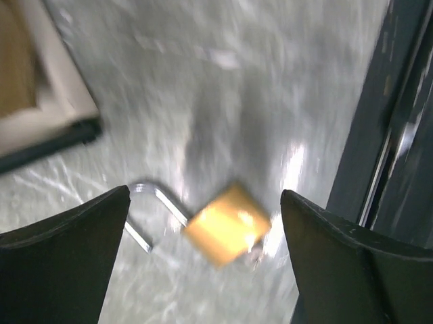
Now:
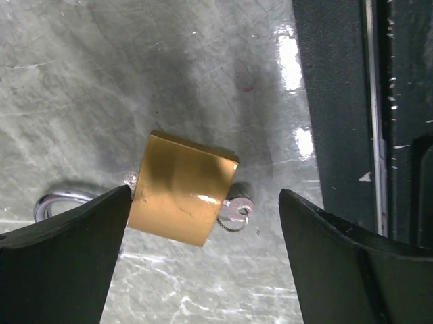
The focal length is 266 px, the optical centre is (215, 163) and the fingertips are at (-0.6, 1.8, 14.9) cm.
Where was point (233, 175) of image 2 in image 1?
[262, 234]
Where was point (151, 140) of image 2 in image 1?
[232, 189]
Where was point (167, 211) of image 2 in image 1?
[212, 234]
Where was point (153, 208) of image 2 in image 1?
[203, 228]
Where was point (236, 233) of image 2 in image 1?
[239, 273]
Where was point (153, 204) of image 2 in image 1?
[205, 225]
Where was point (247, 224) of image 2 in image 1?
[250, 271]
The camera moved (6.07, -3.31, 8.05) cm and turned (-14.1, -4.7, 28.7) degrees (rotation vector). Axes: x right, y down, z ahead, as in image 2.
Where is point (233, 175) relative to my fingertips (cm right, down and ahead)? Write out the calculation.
Match in image 1: (262, 234)
Lens distortion: small
Without the rotation = (262, 234) rotated by (14.1, 4.7, -28.7) degrees = (295, 134)
Disparity in x = 295 - 233 = 62 px
Pixels from centre = 295 - 215 = 80 px
Depth = (focal length * move right - pixels from centre * move ahead) / disparity = (266 * 6.07 - 80 * 8.05) / 62 = (1614.62 - 644) / 62 = 970.62 / 62 = 15.7 cm
Right of the camera = (x - centre x) * depth / focal length = (233 - 215) * 15.7 / 266 = 1.1 cm
Down from the camera = (y - centre y) * depth / focal length = (175 - 163) * 15.7 / 266 = 0.7 cm
From the fingertips = (right, down, depth) - fingertips = (1.1, 0.7, 15.7) - (-0.6, 1.8, 14.9) = (1.7, -1.1, 0.8) cm
Between the fingers? maybe
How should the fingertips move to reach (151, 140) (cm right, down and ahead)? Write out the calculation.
Match in image 1: (232, 189)
Lens distortion: small
Without the rotation = (232, 189) rotated by (14.1, 4.7, -28.7) degrees = (248, 109)
Disparity in x = 248 - 151 = 97 px
Pixels from centre = 248 - 215 = 33 px
Depth = (focal length * move right - pixels from centre * move ahead) / disparity = (266 * 6.07 - 33 * 8.05) / 97 = (1614.62 - 265.65) / 97 = 1348.97 / 97 = 13.9 cm
Right of the camera = (x - centre x) * depth / focal length = (151 - 215) * 13.9 / 266 = -3.3 cm
Down from the camera = (y - centre y) * depth / focal length = (140 - 163) * 13.9 / 266 = -1.2 cm
From the fingertips = (right, down, depth) - fingertips = (-3.3, -1.2, 13.9) - (-0.6, 1.8, 14.9) = (-2.7, -3.0, -1.0) cm
Between the fingers? no
